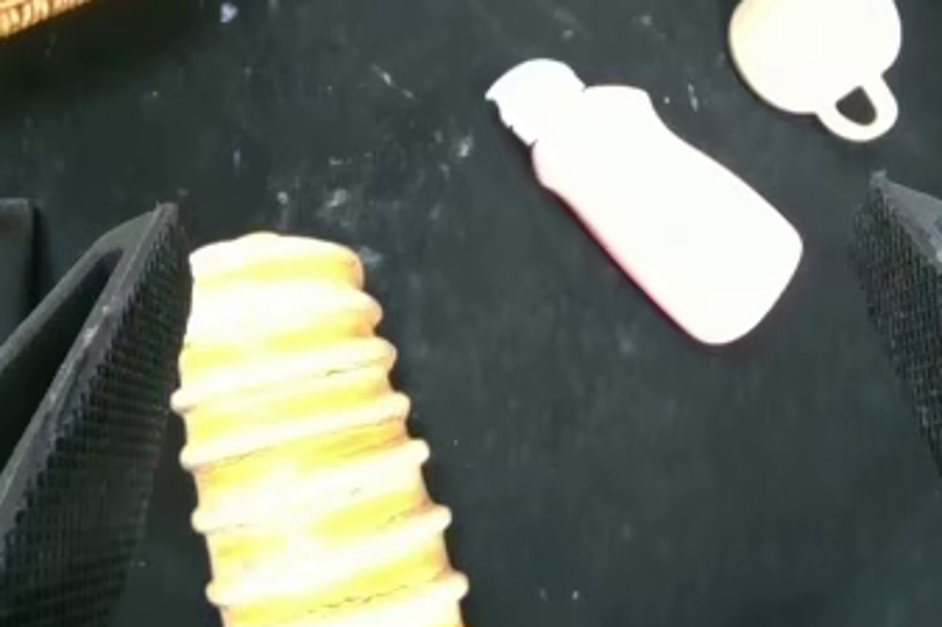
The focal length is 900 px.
the pink bottle real width:
4.7 centimetres.
object length the pink bottle:
11.4 centimetres.
